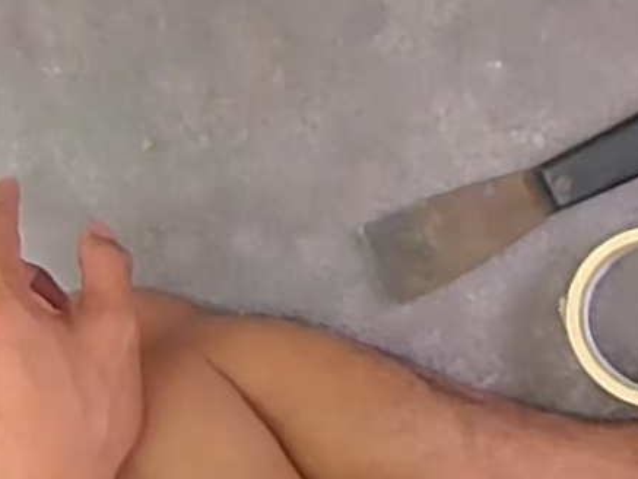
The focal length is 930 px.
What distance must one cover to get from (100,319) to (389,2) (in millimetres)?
245

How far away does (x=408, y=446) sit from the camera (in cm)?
43.6

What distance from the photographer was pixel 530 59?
512 millimetres

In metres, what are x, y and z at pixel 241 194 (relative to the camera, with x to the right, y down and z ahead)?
(-0.044, -0.026, 0.534)

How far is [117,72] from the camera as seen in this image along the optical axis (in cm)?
52.9

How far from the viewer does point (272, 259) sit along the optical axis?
0.54 m

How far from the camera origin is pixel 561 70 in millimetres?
511

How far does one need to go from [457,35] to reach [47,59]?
0.772ft

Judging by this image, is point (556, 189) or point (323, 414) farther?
point (556, 189)

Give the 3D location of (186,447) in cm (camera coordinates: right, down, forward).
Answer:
(-5.6, 8.8, 40.2)

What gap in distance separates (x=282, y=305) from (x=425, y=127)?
131 millimetres

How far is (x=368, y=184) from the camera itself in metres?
0.53

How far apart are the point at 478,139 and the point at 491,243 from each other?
58 millimetres

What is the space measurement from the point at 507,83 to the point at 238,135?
0.15 m

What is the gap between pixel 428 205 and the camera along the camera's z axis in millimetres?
521

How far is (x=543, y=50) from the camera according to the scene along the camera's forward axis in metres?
0.51

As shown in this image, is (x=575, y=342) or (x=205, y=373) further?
(x=575, y=342)

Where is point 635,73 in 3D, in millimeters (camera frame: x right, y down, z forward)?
(174, -91, 506)

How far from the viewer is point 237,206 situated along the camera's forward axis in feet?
1.76

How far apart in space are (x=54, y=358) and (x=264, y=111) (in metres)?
0.21

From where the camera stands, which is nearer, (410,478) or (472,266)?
(410,478)
